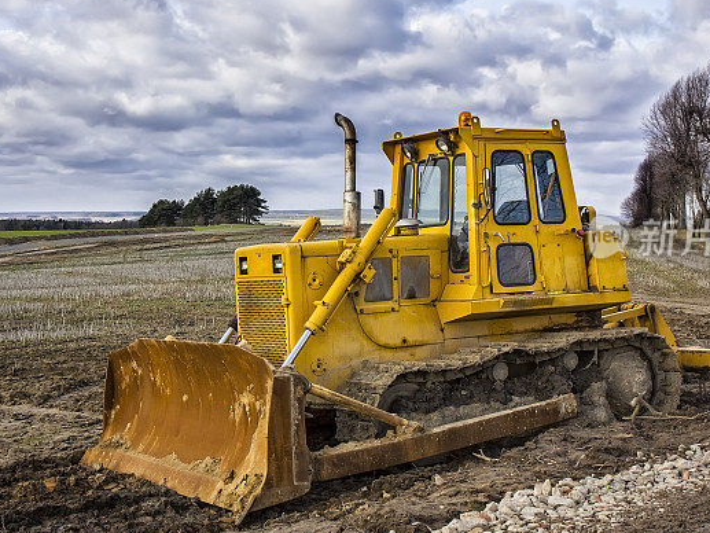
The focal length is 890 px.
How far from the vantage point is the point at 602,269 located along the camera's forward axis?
9.47 metres

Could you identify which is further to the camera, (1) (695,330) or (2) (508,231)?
(1) (695,330)

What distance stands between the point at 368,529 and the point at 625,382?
14.4 ft

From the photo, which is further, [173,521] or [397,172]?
[397,172]

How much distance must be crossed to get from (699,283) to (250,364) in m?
23.1

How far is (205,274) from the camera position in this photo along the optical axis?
32145 mm

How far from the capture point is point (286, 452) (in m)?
6.95

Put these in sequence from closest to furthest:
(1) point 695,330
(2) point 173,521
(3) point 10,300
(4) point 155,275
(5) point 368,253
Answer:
(2) point 173,521
(5) point 368,253
(1) point 695,330
(3) point 10,300
(4) point 155,275

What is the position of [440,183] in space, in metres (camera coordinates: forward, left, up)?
(9.17, -0.88, 0.86)

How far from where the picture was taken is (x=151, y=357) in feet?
28.1

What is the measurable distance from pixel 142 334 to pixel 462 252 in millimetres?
10106

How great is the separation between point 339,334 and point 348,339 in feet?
0.36

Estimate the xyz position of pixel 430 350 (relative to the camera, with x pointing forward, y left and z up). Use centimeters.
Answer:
(886, -75, -84)

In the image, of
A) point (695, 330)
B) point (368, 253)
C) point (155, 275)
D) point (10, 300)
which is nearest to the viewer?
point (368, 253)

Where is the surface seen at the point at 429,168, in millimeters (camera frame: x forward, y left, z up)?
(9333, -780, 1035)

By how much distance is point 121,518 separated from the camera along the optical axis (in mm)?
7003

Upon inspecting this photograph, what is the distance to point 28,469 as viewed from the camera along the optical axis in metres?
8.40

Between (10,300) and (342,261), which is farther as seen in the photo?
(10,300)

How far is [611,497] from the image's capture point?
22.8 feet

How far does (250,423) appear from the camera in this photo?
727 centimetres

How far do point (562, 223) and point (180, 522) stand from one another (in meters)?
4.87

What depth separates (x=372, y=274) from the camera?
8.41 metres

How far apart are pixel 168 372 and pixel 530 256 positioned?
3.76 m
